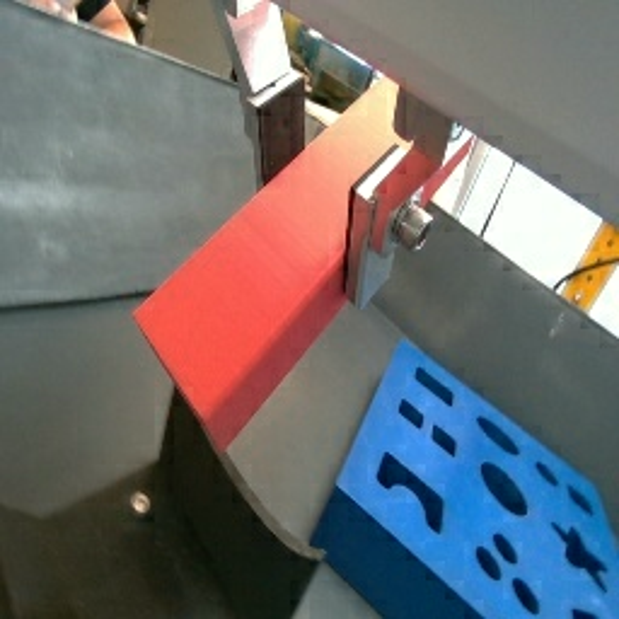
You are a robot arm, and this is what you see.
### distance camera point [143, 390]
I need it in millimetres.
303 millimetres

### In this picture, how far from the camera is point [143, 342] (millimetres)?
340 millimetres

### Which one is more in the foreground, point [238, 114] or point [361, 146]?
Point [361, 146]

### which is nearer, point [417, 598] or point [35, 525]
Point [35, 525]

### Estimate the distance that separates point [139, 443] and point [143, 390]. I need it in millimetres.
43 millimetres

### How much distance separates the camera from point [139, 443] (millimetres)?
269 millimetres

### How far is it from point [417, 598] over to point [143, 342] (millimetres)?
266 millimetres

